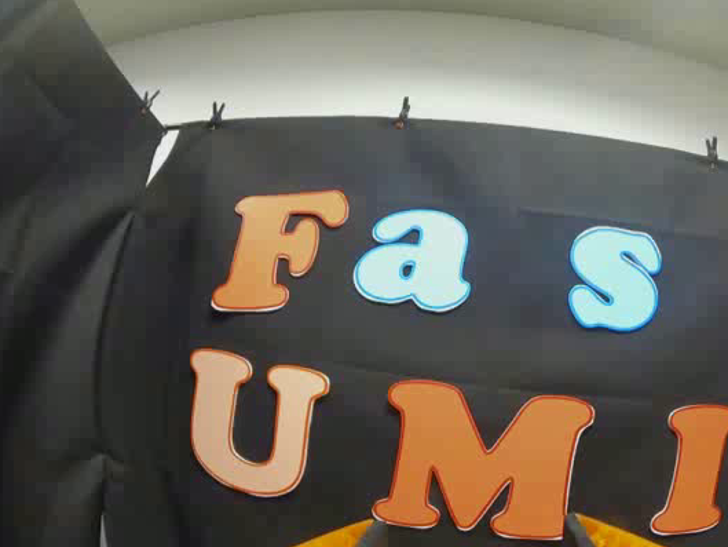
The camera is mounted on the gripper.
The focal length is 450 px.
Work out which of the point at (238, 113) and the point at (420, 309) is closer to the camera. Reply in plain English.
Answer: It looks like the point at (420, 309) is nearer.
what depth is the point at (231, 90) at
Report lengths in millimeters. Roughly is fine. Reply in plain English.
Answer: Estimated at 1492 mm.
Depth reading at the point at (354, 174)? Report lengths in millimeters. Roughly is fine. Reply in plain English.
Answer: Its depth is about 879 mm.
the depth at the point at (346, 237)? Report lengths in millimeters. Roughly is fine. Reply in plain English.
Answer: Around 836 mm.
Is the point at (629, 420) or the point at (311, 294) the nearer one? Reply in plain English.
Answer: It looks like the point at (629, 420) is nearer.
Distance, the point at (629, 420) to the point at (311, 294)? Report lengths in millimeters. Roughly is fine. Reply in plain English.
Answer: Straight line: 608 mm.
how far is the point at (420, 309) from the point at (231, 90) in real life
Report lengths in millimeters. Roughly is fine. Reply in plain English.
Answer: Close to 1292 mm.
